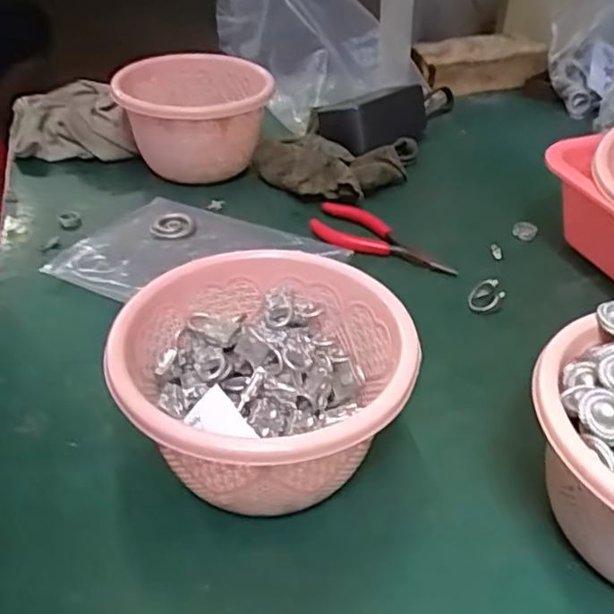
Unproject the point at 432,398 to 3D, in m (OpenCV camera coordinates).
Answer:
(0.078, 0.057, 0.401)

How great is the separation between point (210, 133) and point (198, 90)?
117 millimetres

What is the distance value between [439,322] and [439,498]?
0.146 m

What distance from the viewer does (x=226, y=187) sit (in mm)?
611

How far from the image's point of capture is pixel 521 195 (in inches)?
22.38

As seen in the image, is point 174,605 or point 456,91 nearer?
point 174,605

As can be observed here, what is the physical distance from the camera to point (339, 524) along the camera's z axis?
33.2 cm

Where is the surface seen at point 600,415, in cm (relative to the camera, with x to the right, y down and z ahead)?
(12.8, 4.8, 28.2)

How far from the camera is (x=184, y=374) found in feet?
1.174

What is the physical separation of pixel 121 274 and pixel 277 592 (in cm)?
29.0

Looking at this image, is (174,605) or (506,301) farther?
(506,301)

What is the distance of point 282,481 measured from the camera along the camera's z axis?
11.70 inches

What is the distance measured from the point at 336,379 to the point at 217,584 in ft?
0.395

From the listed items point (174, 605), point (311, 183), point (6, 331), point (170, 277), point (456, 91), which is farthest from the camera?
point (456, 91)

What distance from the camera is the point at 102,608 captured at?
300mm

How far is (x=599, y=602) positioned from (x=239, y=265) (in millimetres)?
250

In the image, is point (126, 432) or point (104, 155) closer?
point (126, 432)

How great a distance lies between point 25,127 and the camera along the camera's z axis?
0.647 meters

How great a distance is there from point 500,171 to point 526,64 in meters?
0.279

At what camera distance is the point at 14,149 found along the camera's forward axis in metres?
0.633

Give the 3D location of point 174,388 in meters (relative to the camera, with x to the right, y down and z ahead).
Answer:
(-0.071, 0.044, 0.346)

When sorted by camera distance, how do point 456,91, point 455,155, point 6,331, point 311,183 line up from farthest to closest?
1. point 456,91
2. point 455,155
3. point 311,183
4. point 6,331

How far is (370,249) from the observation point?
530 mm
